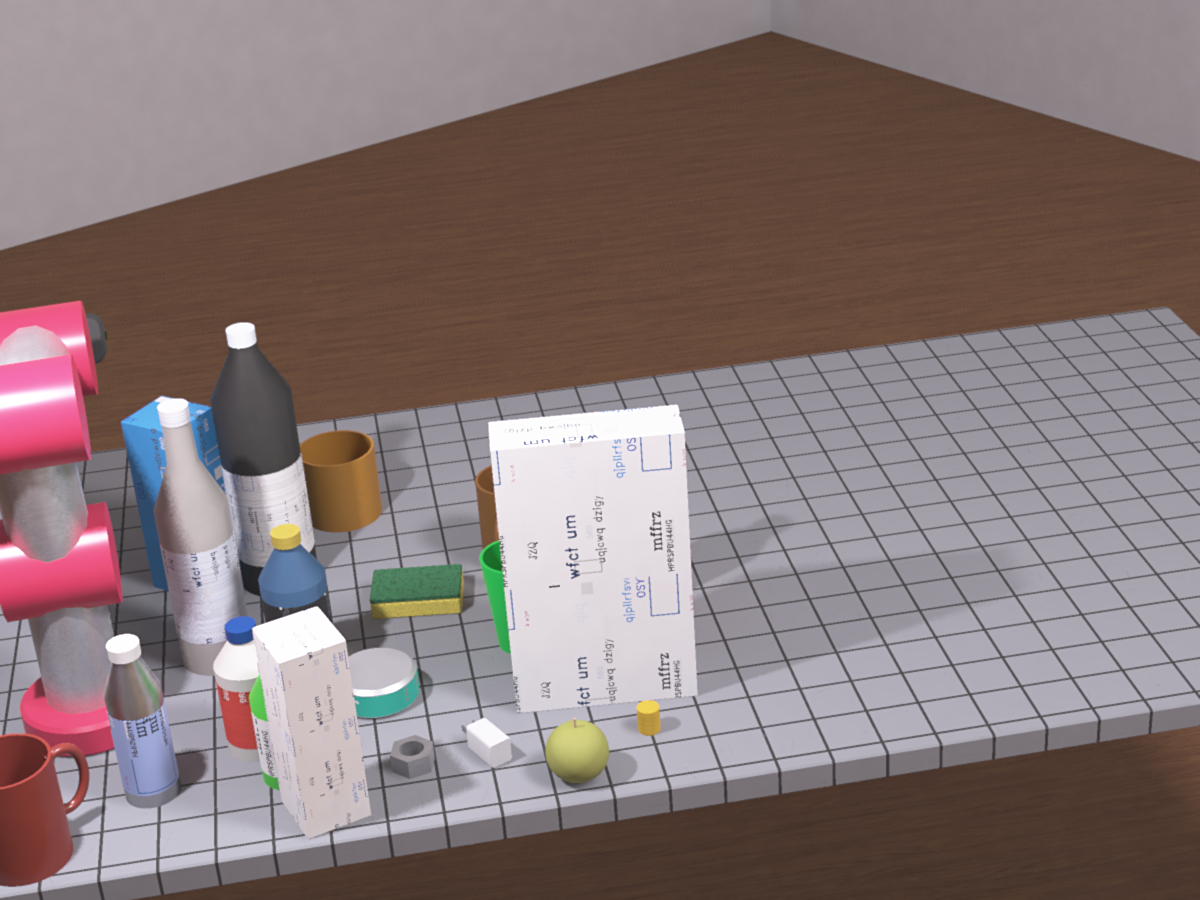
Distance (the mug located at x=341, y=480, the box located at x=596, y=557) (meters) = 0.50
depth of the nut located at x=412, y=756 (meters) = 1.95
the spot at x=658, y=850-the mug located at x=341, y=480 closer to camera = mug located at x=341, y=480
